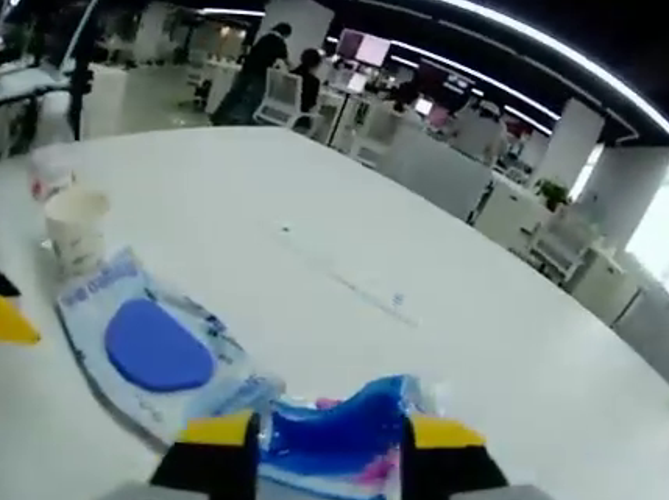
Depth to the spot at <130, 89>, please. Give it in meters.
Maybe 3.796 m.
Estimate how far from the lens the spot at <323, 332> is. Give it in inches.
Its depth is about 13.5 in.
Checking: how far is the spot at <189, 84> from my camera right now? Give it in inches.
164.5 in.
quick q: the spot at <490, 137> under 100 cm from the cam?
no
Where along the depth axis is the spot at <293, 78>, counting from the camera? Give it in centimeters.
It's roughly 264.8 cm from the lens.
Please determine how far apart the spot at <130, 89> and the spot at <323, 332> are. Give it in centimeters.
Roughly 526.8 cm in a straight line.
